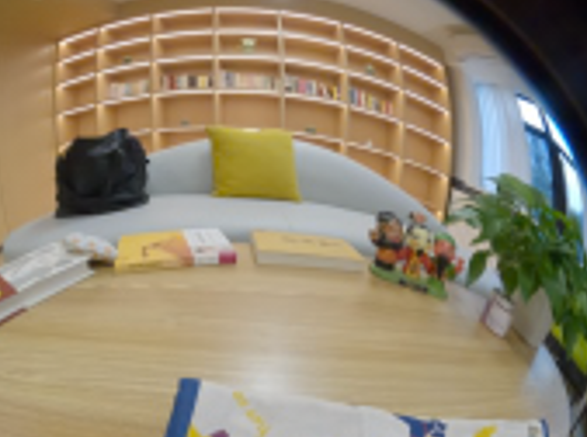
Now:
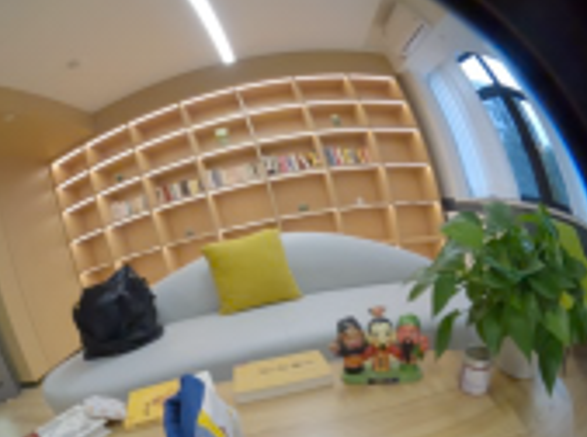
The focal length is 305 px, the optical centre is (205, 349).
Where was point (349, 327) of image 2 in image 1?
[390, 220]
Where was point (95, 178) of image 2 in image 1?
[101, 57]
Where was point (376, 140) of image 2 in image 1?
[405, 102]
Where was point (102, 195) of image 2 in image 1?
[103, 74]
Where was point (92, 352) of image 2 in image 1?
[65, 209]
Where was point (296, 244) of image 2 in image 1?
[306, 153]
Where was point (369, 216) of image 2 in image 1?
[374, 160]
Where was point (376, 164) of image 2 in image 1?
[397, 120]
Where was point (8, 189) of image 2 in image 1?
[11, 60]
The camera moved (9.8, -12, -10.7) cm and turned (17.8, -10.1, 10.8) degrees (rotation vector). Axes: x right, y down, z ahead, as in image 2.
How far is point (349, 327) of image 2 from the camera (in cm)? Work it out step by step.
Match in image 1: (390, 220)
Lens distortion: too large to triangulate
Depth by eye ≈ 53.8 cm
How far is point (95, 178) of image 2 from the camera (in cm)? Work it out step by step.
Match in image 1: (101, 57)
Lens distortion: too large to triangulate
Depth by eye ≈ 260.4 cm
